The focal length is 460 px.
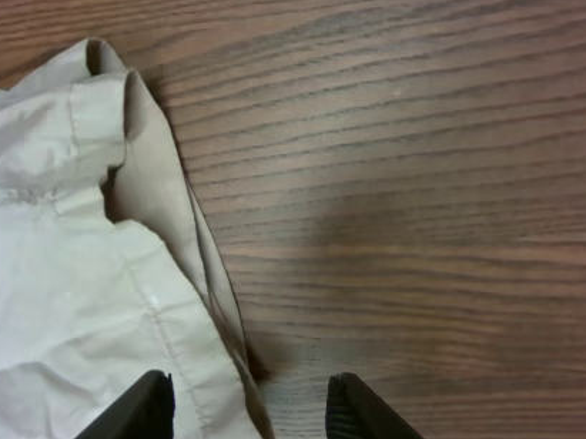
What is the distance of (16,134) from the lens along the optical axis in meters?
0.238

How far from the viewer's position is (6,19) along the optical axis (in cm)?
25.6

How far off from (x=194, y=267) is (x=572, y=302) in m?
0.194

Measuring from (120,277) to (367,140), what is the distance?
0.155 meters

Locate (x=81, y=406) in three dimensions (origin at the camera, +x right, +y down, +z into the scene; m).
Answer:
(-0.126, 0.113, 0.264)

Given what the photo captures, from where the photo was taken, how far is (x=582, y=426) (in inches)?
9.75

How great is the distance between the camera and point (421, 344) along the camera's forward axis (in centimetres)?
25.2

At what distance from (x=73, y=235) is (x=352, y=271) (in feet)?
0.517

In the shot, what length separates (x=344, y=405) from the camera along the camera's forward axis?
3.18 inches

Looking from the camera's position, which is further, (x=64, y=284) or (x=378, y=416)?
(x=64, y=284)

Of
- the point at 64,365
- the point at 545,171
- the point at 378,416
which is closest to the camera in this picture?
the point at 378,416

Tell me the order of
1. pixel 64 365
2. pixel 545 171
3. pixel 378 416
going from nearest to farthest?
pixel 378 416, pixel 545 171, pixel 64 365

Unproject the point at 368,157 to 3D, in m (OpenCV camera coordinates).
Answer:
(0.038, -0.032, 0.245)

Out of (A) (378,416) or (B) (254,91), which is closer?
(A) (378,416)

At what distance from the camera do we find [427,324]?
0.250m

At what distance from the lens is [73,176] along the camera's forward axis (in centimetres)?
24.7

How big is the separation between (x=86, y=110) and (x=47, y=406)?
0.590 feet

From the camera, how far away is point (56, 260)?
0.256m

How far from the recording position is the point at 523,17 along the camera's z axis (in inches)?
9.15

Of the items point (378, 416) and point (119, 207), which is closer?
point (378, 416)

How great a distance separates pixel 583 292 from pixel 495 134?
90 millimetres

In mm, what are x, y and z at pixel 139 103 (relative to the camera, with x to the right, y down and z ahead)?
(-84, -63, 247)

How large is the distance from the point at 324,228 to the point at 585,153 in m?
0.129
